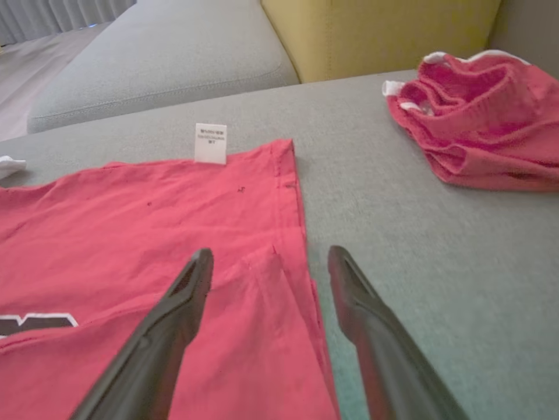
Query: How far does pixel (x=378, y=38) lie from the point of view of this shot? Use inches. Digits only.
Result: 18.9
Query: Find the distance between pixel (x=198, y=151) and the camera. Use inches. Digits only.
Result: 9.5
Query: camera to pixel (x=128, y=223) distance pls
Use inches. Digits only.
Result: 8.3
